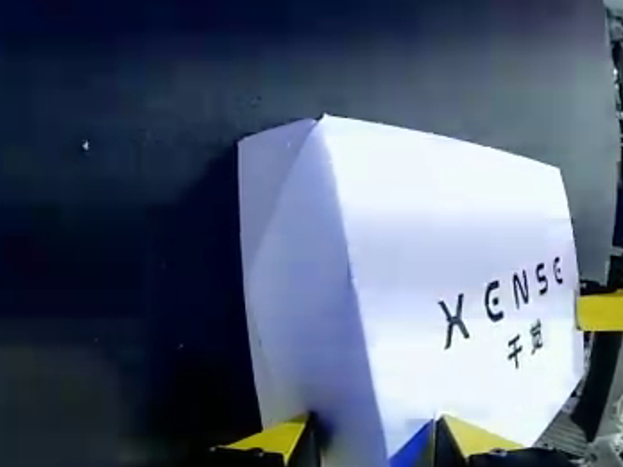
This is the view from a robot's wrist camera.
1. In three-dimensional space, how far apart are the box at x=412, y=256 and point x=101, y=403, in millimeters? Digits only.
108
2. In the actual world, point x=518, y=376 is how far from point x=215, y=297, in millimeters? Digits only.
123
3. Between point x=493, y=72 and point x=197, y=136, what's closest to the camera?
point x=197, y=136
4. For the log: distance between point x=493, y=72 and point x=197, y=136, in millimeters? Digits only.
202
